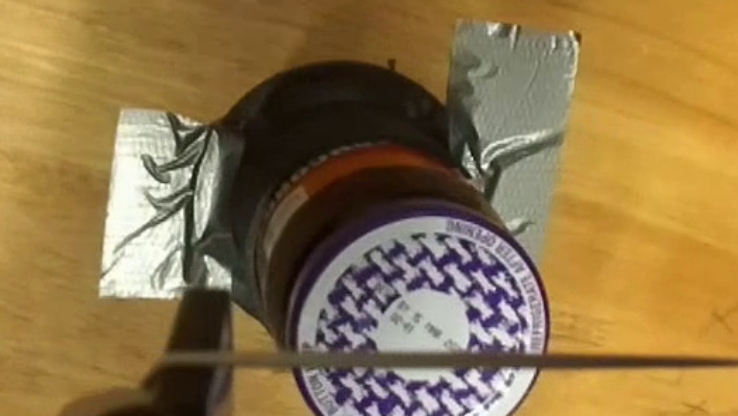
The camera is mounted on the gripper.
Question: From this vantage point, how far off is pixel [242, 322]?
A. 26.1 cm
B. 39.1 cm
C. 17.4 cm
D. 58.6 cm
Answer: B

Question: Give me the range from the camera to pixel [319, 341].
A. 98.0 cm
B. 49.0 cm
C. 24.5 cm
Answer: C

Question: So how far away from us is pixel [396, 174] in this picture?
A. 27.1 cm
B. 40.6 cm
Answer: A

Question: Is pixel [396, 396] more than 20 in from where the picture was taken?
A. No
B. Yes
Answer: A

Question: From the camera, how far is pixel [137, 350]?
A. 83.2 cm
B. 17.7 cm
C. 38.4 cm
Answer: C

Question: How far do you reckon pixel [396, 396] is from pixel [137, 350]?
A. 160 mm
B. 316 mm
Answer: A

